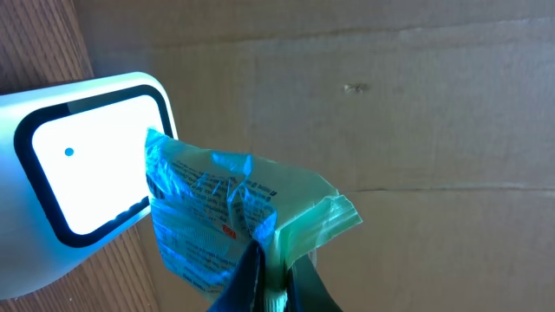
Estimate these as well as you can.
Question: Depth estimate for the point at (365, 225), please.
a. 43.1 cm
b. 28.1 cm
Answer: b

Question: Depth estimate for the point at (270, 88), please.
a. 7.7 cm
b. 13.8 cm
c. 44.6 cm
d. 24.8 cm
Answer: d

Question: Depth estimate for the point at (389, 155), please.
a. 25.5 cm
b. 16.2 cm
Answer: a

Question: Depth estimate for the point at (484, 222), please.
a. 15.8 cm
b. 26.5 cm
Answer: b

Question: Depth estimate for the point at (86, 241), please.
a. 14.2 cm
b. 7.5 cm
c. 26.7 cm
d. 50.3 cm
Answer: a

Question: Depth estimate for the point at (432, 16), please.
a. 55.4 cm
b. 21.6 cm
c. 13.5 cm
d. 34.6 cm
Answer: b

